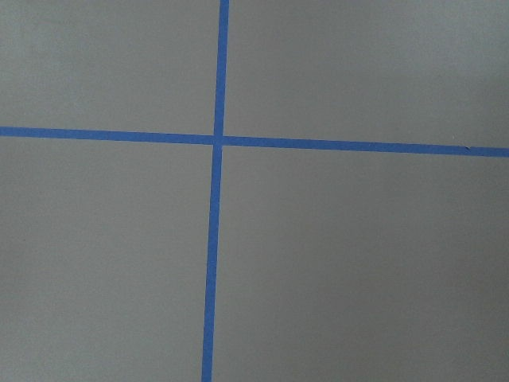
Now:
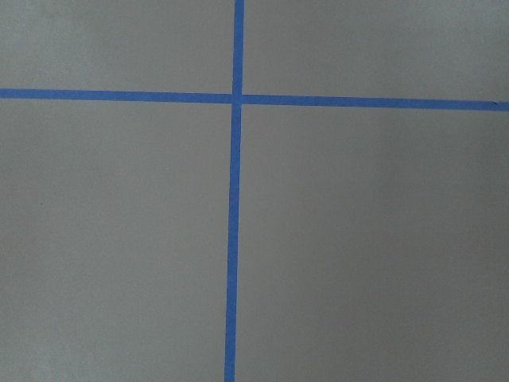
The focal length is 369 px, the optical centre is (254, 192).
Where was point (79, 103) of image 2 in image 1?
[65, 141]
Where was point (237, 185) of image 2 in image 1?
[216, 224]
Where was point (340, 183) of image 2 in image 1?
[317, 223]
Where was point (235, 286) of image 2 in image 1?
[212, 323]
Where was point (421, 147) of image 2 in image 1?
[395, 190]
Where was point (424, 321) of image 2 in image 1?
[396, 360]
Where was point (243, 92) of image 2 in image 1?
[224, 134]
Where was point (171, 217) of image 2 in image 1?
[151, 254]
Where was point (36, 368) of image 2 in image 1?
out of view
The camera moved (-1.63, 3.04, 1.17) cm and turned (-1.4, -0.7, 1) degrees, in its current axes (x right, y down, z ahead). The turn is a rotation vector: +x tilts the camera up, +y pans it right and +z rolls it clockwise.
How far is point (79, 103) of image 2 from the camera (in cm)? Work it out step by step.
Match in image 1: (65, 141)
Lens distortion: small
Corrected for the turn = (65, 141) rotated by (1.4, 0.7, -1) degrees = (69, 135)
Disparity in y = 135 - 103 = 32 px
Pixels from centre = 135 - 192 = -57 px
Depth = (focal length · move down - pixels from centre · move ahead) / disparity = (369 · 3.04 - (-57) · 1.17) / 32 = (1121.76 - (-66.69)) / 32 = 1188.45 / 32 = 37.1 cm
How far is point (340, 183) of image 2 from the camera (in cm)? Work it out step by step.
Match in image 1: (317, 223)
Lens distortion: small
Corrected for the turn = (317, 223) rotated by (1.4, 0.7, -1) degrees = (322, 213)
Disparity in y = 213 - 183 = 30 px
Pixels from centre = 213 - 192 = 21 px
Depth = (focal length · move down - pixels from centre · move ahead) / disparity = (369 · 3.04 - 21 · 1.17) / 30 = (1121.76 - 24.57) / 30 = 1097.19 / 30 = 36.6 cm
